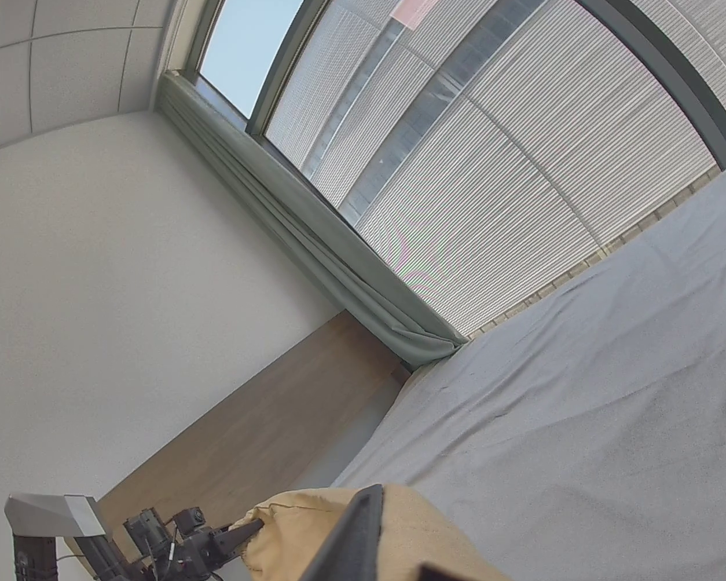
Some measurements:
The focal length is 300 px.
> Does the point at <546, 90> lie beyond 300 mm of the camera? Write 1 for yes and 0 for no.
1
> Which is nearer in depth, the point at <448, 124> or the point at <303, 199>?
point at <448, 124>
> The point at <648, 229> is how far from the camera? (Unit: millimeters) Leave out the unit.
717
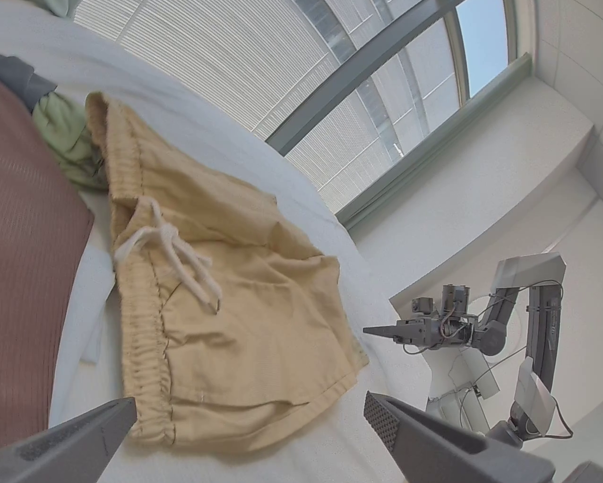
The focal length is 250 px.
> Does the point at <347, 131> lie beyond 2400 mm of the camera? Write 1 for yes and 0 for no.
0
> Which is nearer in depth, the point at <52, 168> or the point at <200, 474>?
point at <200, 474>
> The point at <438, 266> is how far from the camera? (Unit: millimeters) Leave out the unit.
1991
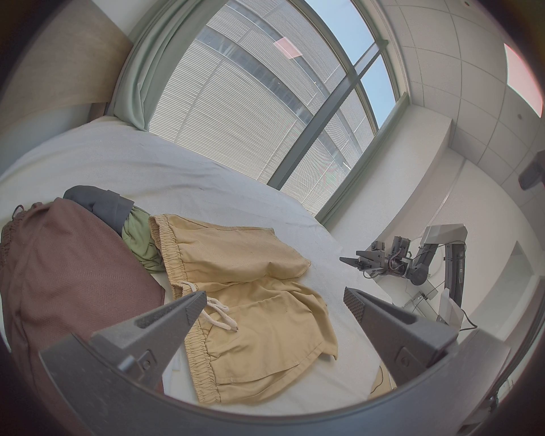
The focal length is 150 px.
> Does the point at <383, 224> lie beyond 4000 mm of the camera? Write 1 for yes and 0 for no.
0
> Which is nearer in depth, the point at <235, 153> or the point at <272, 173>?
point at <235, 153>
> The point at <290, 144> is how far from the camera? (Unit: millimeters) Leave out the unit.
1401
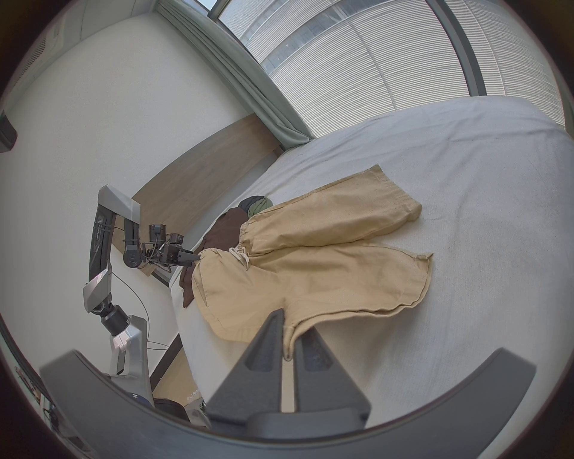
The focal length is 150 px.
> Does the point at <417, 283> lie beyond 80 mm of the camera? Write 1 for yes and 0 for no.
1
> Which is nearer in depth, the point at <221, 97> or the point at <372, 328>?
point at <372, 328>
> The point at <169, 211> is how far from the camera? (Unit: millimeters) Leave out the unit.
819
